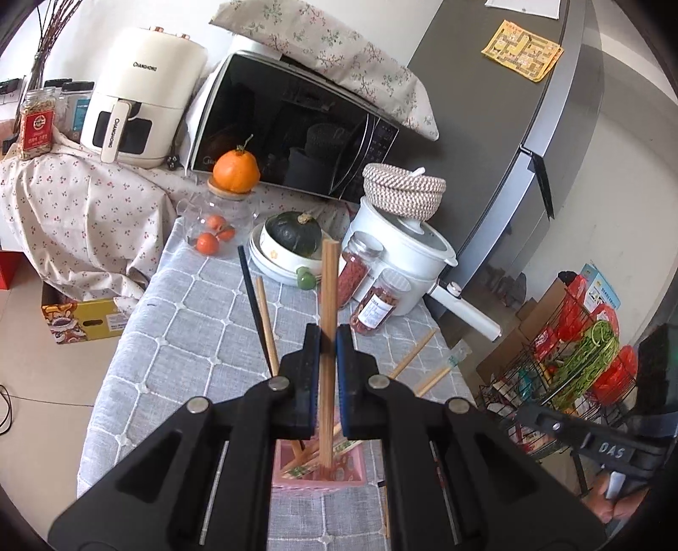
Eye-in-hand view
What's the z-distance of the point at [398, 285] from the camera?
0.415 meters
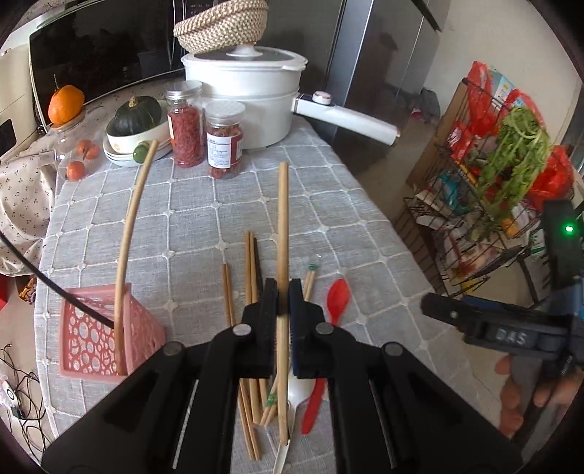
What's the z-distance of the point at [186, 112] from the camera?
0.284 meters
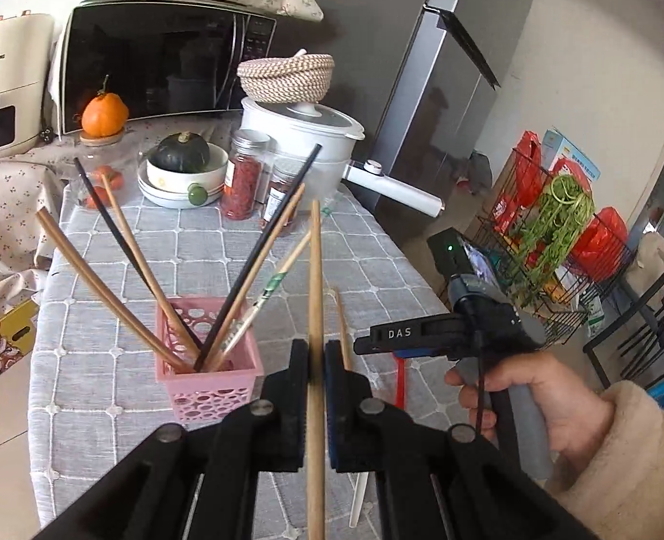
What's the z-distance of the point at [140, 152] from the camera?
0.461 meters
